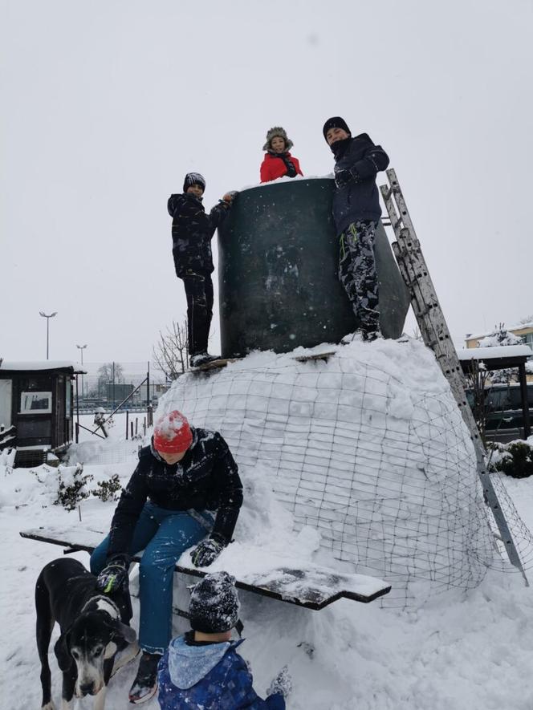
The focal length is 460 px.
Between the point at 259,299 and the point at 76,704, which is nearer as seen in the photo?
the point at 76,704

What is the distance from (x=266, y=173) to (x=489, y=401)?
11859mm

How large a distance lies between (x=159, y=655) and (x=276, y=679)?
643 millimetres

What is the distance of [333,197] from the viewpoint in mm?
4211

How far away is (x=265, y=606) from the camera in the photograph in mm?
2818

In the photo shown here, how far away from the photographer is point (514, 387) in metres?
14.7

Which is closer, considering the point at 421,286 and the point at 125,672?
the point at 125,672

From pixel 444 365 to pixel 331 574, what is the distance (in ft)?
8.71

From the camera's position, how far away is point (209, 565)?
248 centimetres

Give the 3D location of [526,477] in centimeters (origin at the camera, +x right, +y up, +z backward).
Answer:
(512, -241, -900)

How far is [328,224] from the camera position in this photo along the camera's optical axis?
164 inches

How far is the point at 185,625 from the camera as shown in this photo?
2.83 meters

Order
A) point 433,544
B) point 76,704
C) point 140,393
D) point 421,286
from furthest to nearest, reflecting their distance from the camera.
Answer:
point 140,393 > point 421,286 > point 433,544 > point 76,704

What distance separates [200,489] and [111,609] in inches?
32.2

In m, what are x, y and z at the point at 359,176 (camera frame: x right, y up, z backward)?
(0.79, 1.53, -3.93)

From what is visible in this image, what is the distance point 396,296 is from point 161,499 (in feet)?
9.44

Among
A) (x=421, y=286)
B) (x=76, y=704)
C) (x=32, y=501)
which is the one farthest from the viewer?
(x=32, y=501)

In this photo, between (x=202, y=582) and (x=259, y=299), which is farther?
(x=259, y=299)

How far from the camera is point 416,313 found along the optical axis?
4.58 meters

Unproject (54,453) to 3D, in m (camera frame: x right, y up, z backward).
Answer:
(-6.45, -3.01, -13.98)

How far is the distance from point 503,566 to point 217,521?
2.29m

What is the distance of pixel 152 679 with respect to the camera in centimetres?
236

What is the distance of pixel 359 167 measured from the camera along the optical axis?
3.90 metres
